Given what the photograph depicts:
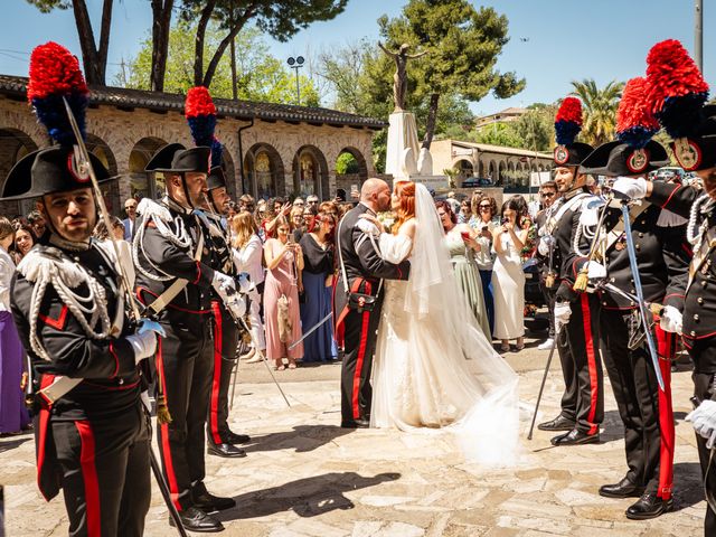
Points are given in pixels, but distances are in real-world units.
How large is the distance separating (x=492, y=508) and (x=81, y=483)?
2576mm

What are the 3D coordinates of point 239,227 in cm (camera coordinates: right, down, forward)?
(-155, -54, 916)

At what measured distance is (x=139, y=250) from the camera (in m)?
4.51

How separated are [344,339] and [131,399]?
134 inches

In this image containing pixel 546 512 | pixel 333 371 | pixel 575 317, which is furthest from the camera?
pixel 333 371

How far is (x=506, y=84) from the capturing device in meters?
36.1

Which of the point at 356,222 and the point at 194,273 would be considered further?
the point at 356,222

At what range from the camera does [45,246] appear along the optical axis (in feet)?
9.71

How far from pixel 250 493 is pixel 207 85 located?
26.5 m

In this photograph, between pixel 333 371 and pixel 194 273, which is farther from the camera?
pixel 333 371

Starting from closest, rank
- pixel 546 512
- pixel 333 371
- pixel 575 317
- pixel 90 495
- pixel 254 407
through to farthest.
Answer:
pixel 90 495 < pixel 546 512 < pixel 575 317 < pixel 254 407 < pixel 333 371

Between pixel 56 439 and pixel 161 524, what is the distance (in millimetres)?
1734

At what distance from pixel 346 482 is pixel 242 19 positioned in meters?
25.4

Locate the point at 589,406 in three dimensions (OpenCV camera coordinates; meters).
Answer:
(1.88, 1.13, 5.68)

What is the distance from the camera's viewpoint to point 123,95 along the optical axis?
63.4ft

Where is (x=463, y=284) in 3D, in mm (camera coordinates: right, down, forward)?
(1439, 221, 9500)

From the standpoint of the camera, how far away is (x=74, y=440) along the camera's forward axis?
2895 mm

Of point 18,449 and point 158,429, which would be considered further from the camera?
point 18,449

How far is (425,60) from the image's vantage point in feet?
117

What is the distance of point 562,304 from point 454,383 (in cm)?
136

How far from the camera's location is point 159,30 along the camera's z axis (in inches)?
1002

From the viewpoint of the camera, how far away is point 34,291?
2836mm

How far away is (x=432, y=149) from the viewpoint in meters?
60.4
